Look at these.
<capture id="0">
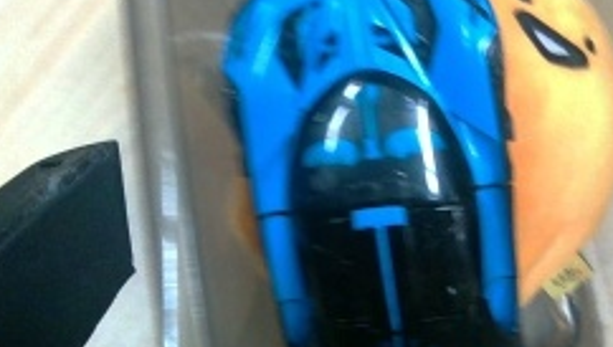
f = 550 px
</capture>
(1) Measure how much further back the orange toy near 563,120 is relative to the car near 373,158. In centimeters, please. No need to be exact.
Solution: That's about 4 cm.
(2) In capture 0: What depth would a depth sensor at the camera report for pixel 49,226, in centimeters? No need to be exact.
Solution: Roughly 7 cm.
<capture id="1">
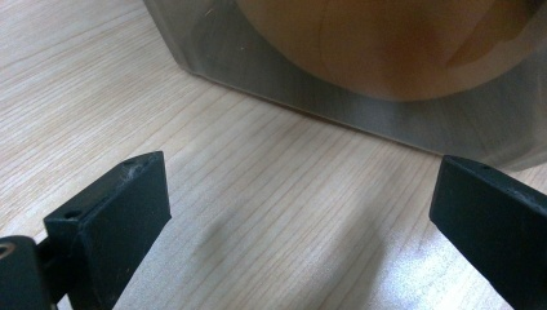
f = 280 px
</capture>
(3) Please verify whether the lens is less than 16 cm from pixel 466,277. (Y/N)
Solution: Y
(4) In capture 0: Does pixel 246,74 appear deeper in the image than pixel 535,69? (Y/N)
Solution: N
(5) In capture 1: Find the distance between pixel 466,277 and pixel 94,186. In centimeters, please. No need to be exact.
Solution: Around 14 cm.
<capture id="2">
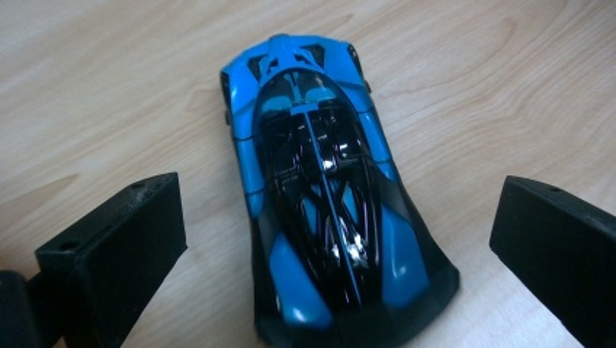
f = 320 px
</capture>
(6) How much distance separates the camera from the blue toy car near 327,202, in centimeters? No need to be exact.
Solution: Around 11 cm.
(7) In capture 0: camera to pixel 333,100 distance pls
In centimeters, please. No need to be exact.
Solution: Roughly 13 cm.
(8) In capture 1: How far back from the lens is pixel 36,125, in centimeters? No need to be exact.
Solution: The camera is 14 cm from pixel 36,125.
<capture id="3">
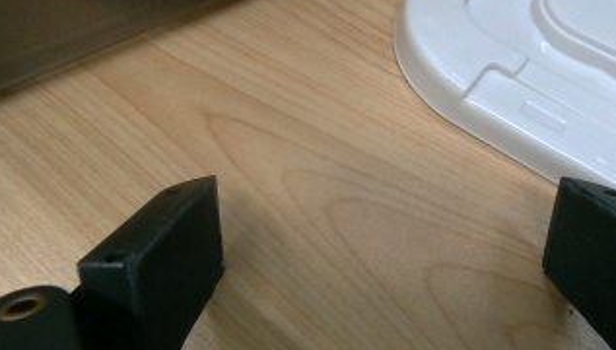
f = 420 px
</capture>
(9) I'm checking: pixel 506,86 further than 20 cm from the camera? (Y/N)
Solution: N
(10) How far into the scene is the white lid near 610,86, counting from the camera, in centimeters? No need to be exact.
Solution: Approximately 11 cm.
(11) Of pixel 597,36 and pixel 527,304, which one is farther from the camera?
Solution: pixel 597,36
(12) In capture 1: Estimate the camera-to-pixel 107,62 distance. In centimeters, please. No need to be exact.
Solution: The depth is 16 cm.
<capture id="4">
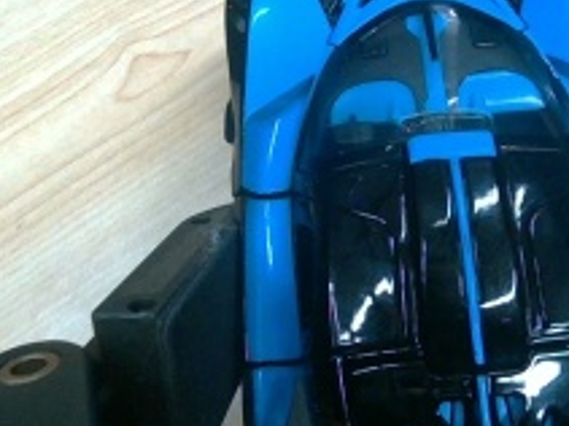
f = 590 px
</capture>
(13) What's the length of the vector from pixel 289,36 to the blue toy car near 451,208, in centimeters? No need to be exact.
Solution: Just about 4 cm.
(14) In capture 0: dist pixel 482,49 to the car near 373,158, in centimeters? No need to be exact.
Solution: Around 4 cm, point to point.
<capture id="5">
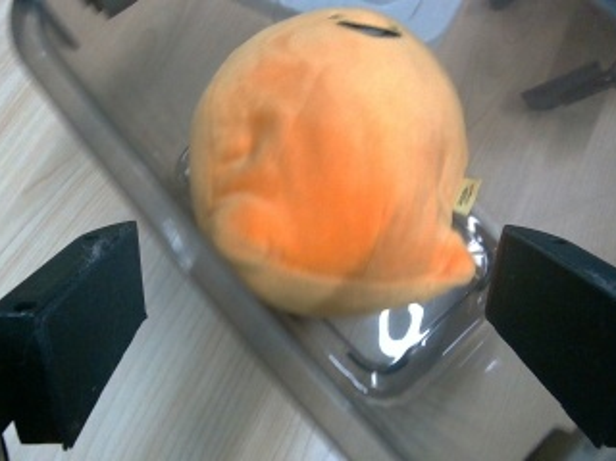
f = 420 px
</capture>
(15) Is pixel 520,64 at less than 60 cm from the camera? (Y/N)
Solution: Y
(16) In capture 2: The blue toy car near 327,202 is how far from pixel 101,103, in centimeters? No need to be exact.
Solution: That's roughly 15 cm.
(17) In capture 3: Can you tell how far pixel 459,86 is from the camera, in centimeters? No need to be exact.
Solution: Depth: 11 cm.
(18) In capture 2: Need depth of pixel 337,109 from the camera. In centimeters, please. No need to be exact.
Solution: Around 13 cm.
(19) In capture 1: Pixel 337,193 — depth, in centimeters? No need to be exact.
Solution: Looks like 13 cm.
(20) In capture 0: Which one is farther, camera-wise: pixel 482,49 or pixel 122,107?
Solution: The farther one is pixel 122,107.
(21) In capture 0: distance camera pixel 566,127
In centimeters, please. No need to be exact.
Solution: That's 16 cm.
